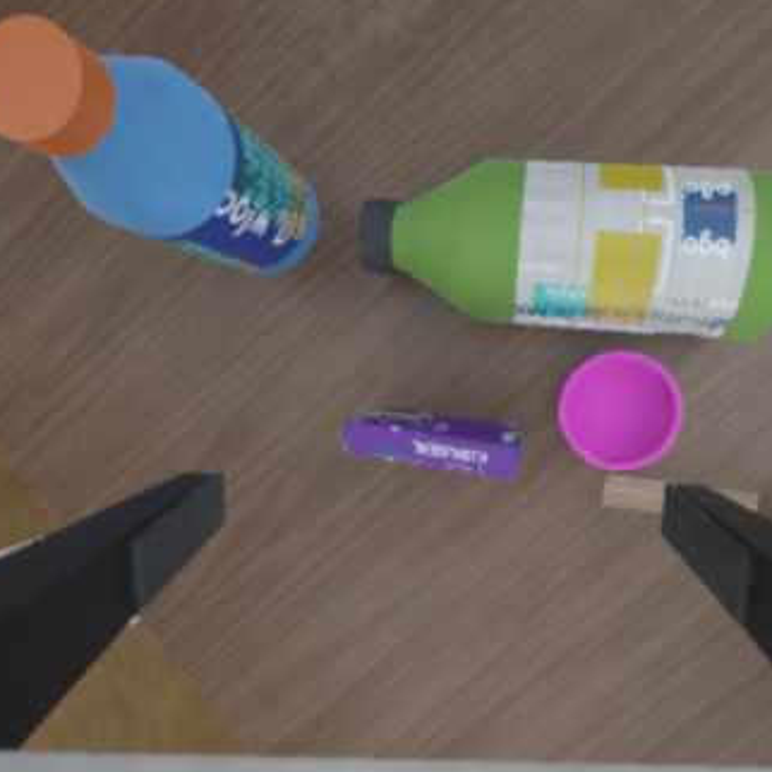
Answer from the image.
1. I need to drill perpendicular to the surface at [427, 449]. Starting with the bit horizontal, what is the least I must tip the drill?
90°.
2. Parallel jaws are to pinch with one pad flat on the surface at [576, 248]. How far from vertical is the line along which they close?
11°.
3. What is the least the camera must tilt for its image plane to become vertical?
77°.
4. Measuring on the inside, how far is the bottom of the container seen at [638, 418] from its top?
1.7 centimeters.
